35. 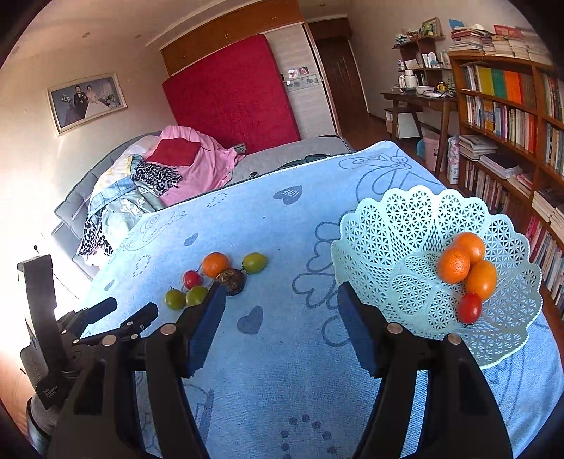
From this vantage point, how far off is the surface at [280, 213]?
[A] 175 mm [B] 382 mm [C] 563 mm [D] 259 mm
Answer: B
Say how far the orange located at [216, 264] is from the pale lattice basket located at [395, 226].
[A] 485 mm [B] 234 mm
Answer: B
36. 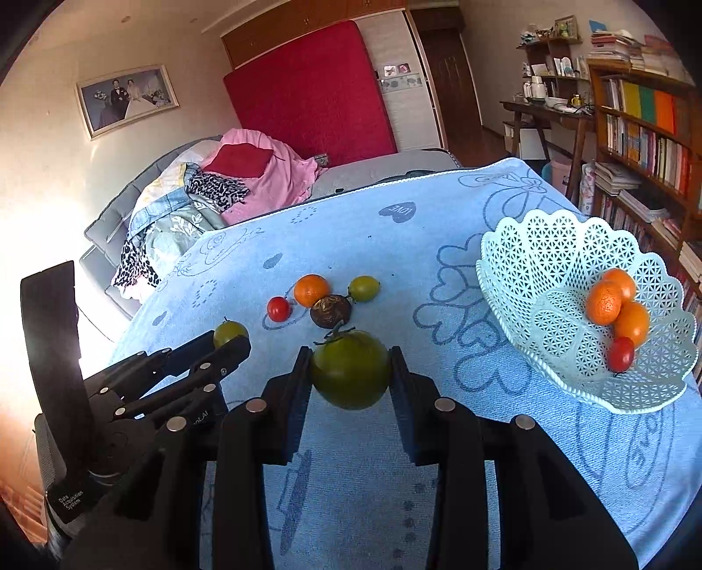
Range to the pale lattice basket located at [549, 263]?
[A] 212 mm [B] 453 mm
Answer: A
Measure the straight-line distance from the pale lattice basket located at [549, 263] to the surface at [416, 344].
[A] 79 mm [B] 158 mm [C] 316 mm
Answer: B
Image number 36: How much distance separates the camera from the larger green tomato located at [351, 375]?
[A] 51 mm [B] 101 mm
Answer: B
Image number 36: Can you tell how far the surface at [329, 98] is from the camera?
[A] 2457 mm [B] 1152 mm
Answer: A
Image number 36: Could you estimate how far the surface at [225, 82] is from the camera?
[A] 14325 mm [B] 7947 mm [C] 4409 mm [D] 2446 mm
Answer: D
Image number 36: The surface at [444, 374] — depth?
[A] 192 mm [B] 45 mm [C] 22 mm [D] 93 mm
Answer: A
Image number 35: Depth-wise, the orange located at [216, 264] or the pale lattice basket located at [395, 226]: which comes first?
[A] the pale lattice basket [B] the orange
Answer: A
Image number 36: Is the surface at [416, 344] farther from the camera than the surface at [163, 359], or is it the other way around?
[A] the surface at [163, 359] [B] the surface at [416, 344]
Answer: B
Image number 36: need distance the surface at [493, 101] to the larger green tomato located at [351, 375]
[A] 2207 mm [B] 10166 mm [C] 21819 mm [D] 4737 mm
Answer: D
